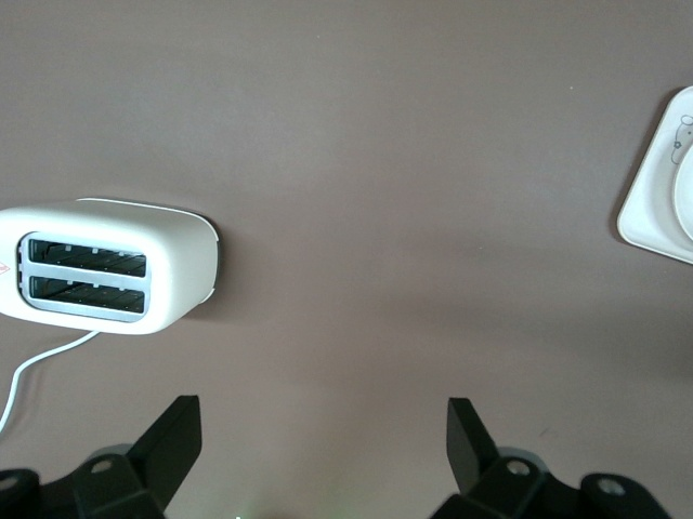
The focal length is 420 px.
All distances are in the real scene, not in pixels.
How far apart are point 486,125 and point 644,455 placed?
0.57 m

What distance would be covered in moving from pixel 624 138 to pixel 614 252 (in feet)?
0.52

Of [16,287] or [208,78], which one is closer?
[16,287]

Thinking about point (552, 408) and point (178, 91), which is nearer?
point (178, 91)

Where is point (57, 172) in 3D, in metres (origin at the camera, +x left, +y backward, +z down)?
(0.415, -0.591, -0.131)

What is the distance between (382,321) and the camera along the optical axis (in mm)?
625

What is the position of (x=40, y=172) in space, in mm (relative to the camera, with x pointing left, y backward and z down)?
(440, -591, -131)

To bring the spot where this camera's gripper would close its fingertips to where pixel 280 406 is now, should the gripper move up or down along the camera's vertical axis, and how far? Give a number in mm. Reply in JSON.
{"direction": "down", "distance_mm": 159}

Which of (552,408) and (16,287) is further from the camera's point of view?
(552,408)

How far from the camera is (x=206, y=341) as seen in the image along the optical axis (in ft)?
2.08

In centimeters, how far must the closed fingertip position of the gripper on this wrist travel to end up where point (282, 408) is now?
52.4

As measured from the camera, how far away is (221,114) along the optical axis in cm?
57.4

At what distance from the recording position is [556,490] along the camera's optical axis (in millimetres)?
103

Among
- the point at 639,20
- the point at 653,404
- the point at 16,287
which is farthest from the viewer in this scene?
the point at 653,404

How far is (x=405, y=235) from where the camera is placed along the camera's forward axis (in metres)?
0.60

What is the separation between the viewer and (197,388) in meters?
0.65

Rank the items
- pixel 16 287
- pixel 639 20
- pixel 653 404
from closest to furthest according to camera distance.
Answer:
pixel 16 287, pixel 639 20, pixel 653 404

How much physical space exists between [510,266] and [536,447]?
11.70 inches

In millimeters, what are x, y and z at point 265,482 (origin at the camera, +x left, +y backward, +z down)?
(137, -678, 356)

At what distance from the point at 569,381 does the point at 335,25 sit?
61.6 centimetres

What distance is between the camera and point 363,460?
0.67 meters

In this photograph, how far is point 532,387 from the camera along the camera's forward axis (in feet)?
2.10

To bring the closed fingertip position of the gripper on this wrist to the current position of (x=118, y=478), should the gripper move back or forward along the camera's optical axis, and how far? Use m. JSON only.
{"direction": "back", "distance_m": 0.065}

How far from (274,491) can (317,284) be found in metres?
0.36

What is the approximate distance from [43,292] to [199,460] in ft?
1.18

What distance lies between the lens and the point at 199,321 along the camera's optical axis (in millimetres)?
628

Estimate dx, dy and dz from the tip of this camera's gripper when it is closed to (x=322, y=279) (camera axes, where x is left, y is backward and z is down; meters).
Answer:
(0.030, -0.450, -0.040)
